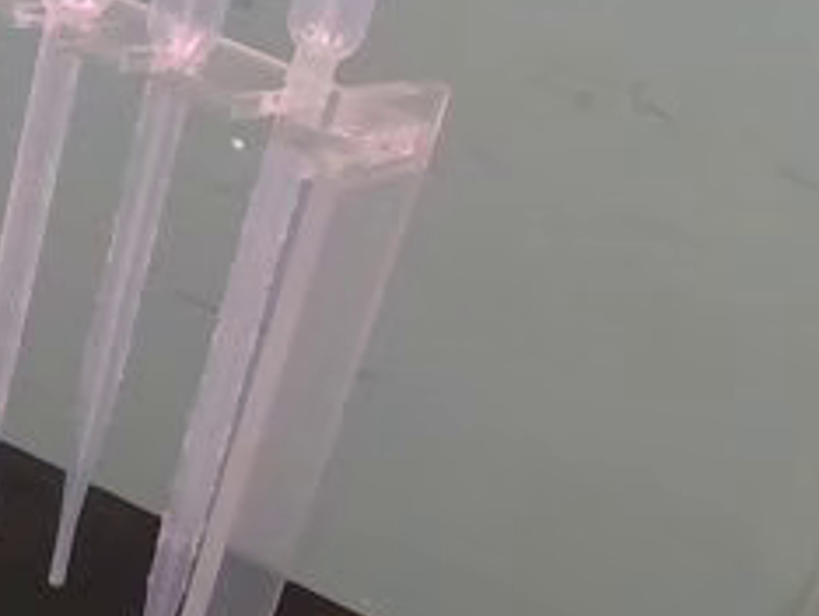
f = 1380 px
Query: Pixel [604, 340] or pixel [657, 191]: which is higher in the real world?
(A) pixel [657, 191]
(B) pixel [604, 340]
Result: (A)
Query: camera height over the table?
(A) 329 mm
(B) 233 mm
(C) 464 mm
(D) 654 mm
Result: (B)
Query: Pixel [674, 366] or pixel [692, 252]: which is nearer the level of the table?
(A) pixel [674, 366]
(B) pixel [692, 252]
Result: (A)
